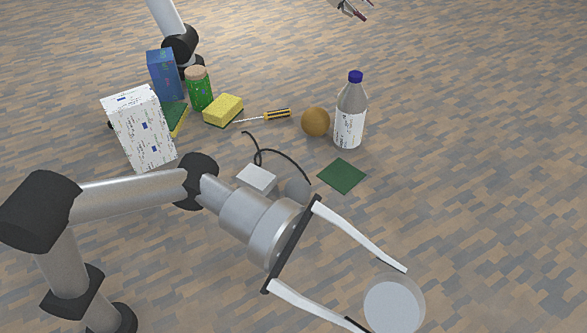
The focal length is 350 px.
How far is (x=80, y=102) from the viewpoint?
3.253 ft

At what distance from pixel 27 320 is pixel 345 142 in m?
0.681

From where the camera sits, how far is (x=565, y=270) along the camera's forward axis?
0.627m

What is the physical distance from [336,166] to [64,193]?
0.580 meters

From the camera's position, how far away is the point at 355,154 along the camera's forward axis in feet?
2.736

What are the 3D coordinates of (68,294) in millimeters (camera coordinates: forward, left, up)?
(416, 268, -152)

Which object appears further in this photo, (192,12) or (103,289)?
(192,12)

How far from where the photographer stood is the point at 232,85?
1.042m

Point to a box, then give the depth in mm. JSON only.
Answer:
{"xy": [165, 74], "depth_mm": 927}

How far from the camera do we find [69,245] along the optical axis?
1.156 ft

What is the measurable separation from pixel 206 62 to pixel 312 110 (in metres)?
0.497

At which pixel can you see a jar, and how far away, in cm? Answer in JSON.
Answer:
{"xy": [198, 87], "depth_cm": 88.8}

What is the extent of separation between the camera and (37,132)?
0.902m

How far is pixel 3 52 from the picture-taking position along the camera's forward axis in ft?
3.943

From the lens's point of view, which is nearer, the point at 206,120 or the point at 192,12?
the point at 206,120

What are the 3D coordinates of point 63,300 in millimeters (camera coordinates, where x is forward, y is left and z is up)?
(422, 278, -161)

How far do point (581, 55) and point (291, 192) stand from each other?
1.125 meters

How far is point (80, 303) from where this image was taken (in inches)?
17.09

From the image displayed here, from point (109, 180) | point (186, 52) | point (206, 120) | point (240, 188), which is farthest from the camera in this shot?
point (186, 52)
